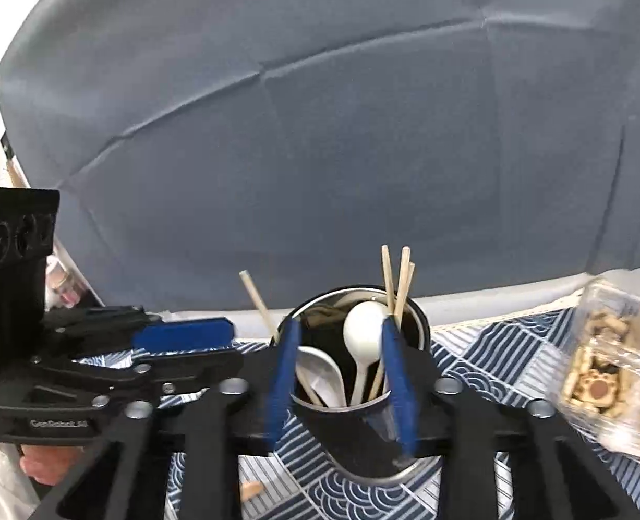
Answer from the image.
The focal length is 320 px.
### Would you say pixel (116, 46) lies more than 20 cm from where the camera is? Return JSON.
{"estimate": true}

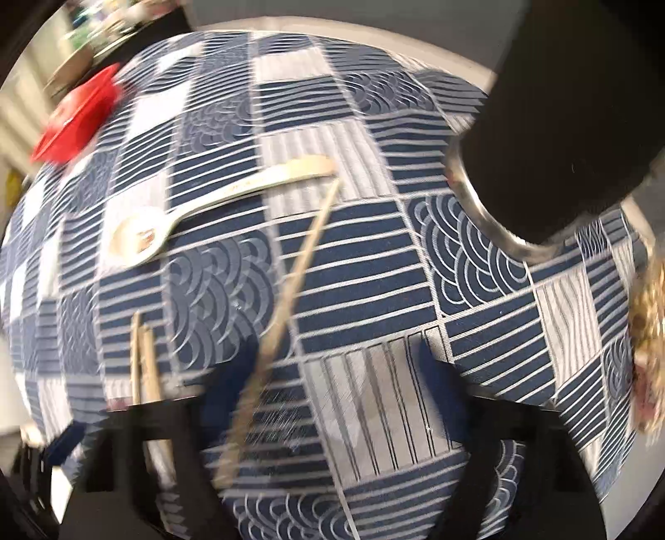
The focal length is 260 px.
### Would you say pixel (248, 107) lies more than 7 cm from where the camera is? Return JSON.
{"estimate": true}

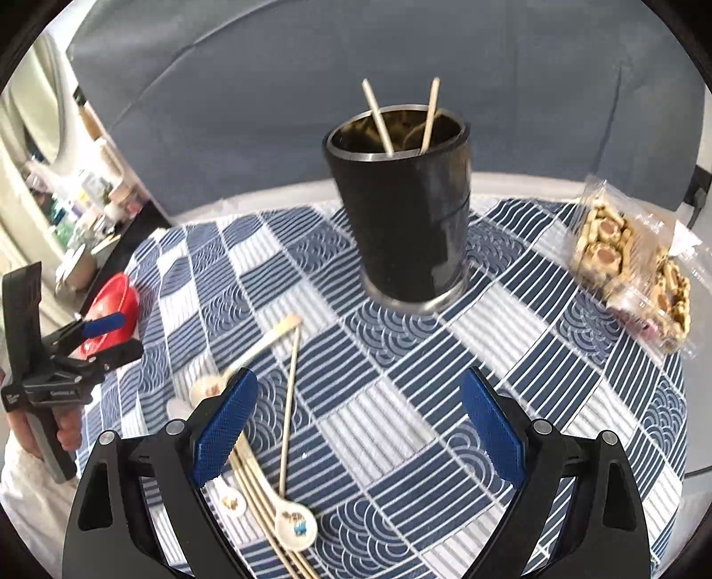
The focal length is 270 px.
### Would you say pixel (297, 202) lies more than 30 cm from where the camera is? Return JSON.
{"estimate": true}

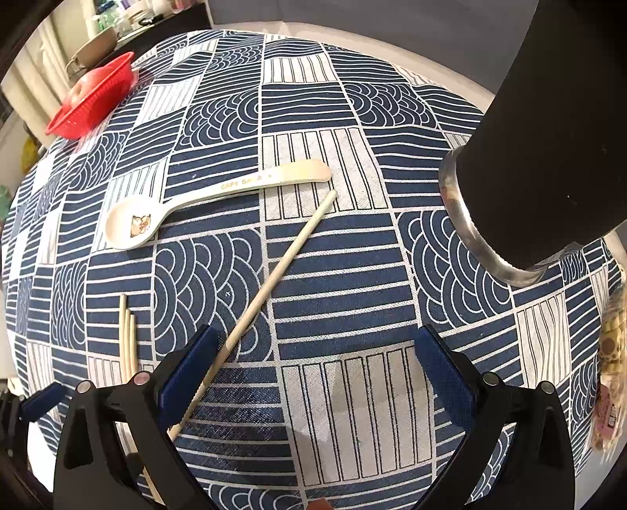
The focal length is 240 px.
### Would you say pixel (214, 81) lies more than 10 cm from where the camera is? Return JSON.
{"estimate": true}

